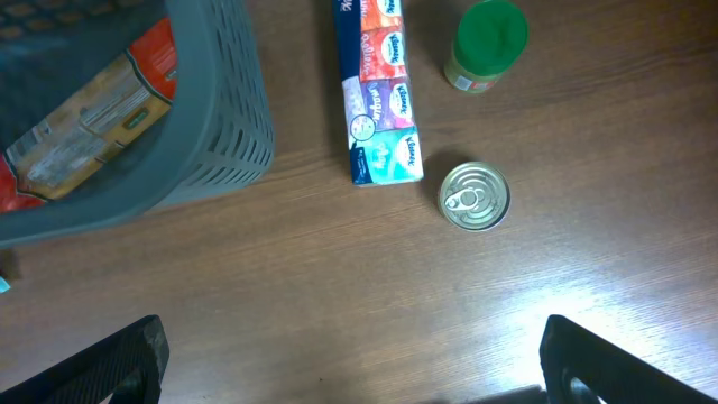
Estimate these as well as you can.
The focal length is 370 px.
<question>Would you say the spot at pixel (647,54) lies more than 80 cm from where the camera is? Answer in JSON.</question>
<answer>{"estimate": false}</answer>
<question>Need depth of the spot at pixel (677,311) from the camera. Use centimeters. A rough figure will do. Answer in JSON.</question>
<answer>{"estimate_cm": 41}</answer>
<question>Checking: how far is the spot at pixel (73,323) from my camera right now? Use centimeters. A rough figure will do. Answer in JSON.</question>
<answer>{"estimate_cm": 46}</answer>
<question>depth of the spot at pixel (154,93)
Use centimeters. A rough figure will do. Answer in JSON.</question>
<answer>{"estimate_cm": 39}</answer>
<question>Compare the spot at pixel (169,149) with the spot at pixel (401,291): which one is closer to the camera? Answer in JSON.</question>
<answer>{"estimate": "spot at pixel (169,149)"}</answer>
